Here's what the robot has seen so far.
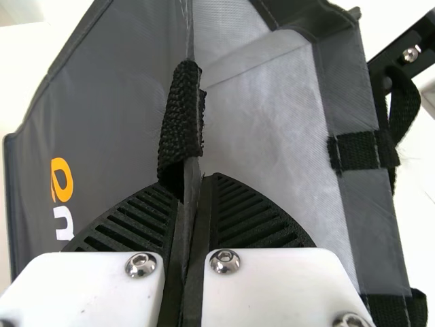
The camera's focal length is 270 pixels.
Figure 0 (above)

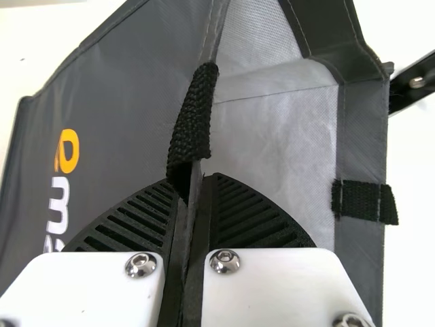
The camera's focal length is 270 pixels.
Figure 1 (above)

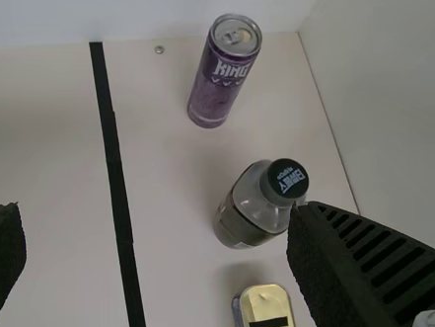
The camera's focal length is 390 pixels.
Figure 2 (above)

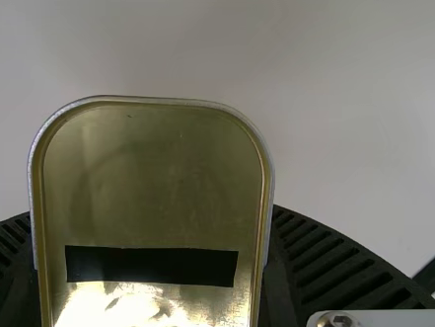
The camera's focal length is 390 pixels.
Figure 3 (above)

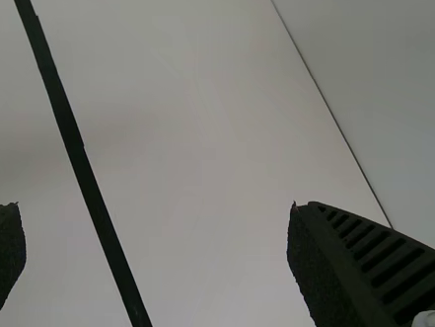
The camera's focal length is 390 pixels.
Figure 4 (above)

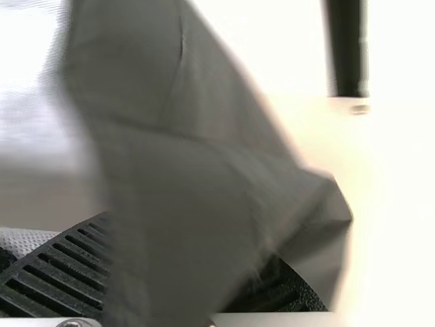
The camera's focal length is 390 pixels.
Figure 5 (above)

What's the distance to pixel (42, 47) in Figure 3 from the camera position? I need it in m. Pixel (42, 47) in Figure 3 sits about 0.179 metres away.
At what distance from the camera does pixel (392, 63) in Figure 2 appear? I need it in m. 0.459 metres.
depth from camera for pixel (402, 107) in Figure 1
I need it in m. Close to 0.330 metres.
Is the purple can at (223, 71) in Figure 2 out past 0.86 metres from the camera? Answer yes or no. No.
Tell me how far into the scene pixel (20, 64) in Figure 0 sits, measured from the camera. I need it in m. 0.564 metres from the camera.
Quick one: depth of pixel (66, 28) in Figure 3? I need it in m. 0.179 metres, roughly.
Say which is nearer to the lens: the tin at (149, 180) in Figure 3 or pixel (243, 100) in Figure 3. The tin at (149, 180) in Figure 3 is closer.
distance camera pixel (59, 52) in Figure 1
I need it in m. Around 0.566 metres.
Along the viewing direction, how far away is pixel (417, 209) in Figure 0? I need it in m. Close to 0.422 metres.
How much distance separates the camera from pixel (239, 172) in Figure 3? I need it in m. I'd estimate 0.088 metres.
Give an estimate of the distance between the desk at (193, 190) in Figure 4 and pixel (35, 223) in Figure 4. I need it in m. 0.169 metres or so.
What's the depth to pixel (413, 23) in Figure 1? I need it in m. Its depth is about 0.362 metres.
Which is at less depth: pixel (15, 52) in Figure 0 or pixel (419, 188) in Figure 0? pixel (419, 188) in Figure 0
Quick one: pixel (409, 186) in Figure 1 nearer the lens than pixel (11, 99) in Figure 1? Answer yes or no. Yes.
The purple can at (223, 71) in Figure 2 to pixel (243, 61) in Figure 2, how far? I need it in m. ~0.025 metres
